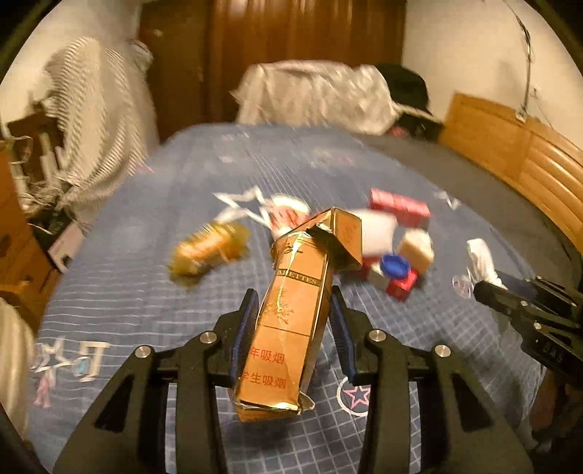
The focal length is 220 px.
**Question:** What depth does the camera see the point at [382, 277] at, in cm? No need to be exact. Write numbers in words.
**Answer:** twenty-five centimetres

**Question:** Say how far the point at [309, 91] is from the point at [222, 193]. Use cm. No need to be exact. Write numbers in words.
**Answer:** one hundred twenty-eight centimetres

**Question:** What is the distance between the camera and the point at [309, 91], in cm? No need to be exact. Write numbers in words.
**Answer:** one hundred twenty-seven centimetres

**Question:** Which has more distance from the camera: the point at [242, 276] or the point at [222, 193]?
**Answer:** the point at [222, 193]

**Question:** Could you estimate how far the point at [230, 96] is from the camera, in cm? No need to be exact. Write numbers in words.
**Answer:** one hundred fifty-six centimetres

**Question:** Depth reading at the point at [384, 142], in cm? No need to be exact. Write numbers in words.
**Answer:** one hundred seven centimetres

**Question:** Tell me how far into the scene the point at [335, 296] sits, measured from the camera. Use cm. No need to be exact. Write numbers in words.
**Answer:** eleven centimetres

